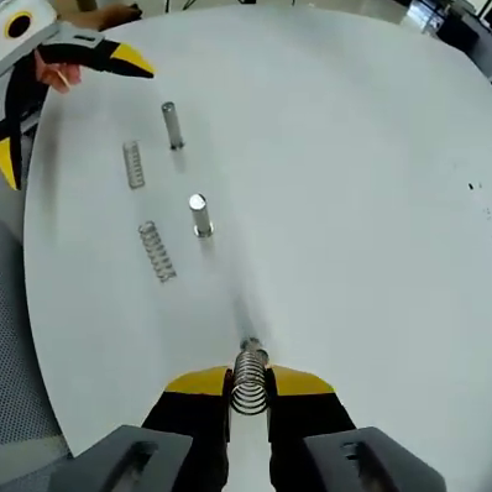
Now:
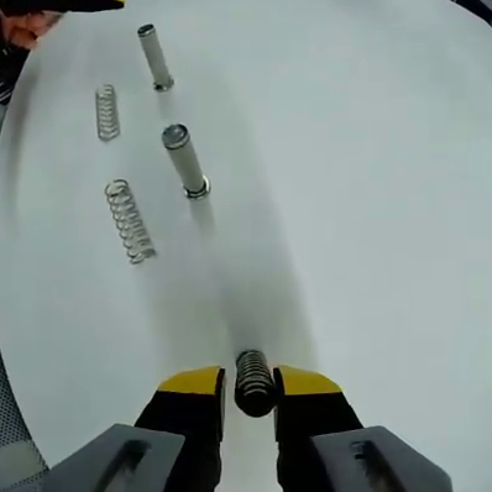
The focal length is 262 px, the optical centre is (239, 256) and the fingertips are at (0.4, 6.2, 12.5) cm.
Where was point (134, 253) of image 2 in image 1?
[160, 275]
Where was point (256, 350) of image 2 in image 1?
[253, 349]
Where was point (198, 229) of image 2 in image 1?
[207, 260]
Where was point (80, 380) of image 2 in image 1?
[110, 372]
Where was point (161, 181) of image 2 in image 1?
[178, 222]
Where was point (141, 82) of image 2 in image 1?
[159, 139]
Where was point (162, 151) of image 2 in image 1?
[183, 204]
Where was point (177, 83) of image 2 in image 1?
[187, 144]
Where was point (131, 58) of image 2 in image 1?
[148, 114]
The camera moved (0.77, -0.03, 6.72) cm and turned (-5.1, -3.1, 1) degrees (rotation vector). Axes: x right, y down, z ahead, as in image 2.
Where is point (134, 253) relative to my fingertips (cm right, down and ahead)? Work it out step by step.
In image 1: (160, 275)
Lens distortion: small
With the camera's turn undone = (160, 275) rotated by (5.1, 3.1, -1) degrees = (176, 253)
Disparity in x = 176 - 134 = 42 px
Pixels from centre = 176 - 239 = -63 px
Depth = (focal length · move right - pixels from centre · move ahead) / disparity = (262 · 0.77 - (-63) · 6.72) / 42 = (201.74 - (-423.36)) / 42 = 625.1 / 42 = 14.9 cm
Right of the camera ≈ -6.3 cm
Down from the camera ≈ -0.2 cm
Offset = (right, down, depth) - fingertips = (-6.3, -0.2, 14.9) - (0.4, 6.2, 12.5) = (-6.7, -6.4, 2.4) cm
Between the fingers? no
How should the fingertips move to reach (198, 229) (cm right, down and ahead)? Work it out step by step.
In image 1: (207, 260)
Lens distortion: small
With the camera's turn undone = (207, 260) rotated by (5.1, 3.1, -1) degrees = (221, 237)
Disparity in x = 221 - 198 = 23 px
Pixels from centre = 221 - 239 = -18 px
Depth = (focal length · move right - pixels from centre · move ahead) / disparity = (262 · 0.77 - (-18) · 6.72) / 23 = (201.74 - (-120.96)) / 23 = 322.7 / 23 = 14.0 cm
Right of the camera = (x - centre x) · depth / focal length = (198 - 239) · 14.0 / 262 = -2.2 cm
Down from the camera = (y - centre y) · depth / focal length = (229 - 256) · 14.0 / 262 = -1.4 cm
Offset = (right, down, depth) - fingertips = (-2.2, -1.4, 14.0) - (0.4, 6.2, 12.5) = (-2.6, -7.6, 1.5) cm
Between the fingers? no
